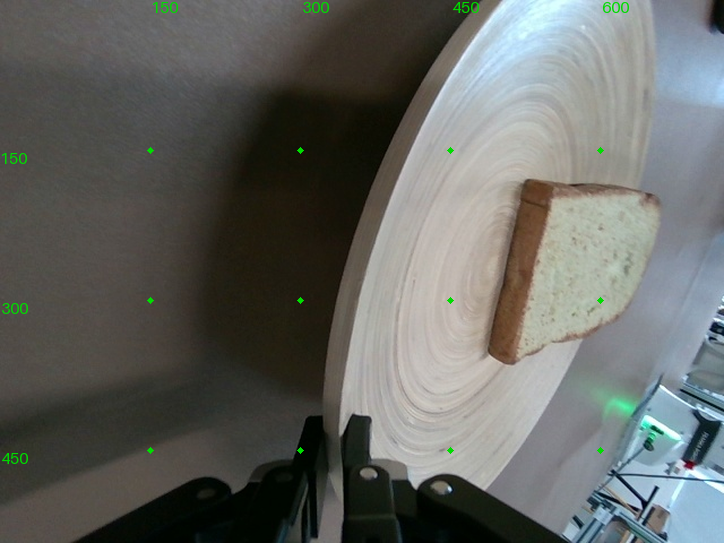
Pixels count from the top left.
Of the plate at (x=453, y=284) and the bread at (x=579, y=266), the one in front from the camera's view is the plate.
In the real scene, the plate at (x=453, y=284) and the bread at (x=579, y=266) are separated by 10.1 cm, point to point.
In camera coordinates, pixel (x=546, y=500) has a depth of 71.5 cm.
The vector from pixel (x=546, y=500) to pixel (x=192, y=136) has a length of 79.5 cm.
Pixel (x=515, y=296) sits 25.4 cm from the camera.
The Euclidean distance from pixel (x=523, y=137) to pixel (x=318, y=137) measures 11.6 cm.
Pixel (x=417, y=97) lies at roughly 13.5 cm from the camera.
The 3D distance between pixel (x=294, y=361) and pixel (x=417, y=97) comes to 12.2 cm.
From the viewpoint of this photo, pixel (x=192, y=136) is 13.2 cm away.
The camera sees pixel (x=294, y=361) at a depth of 19.7 cm.
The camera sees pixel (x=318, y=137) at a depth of 16.3 cm.
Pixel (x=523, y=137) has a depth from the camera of 22.2 cm.
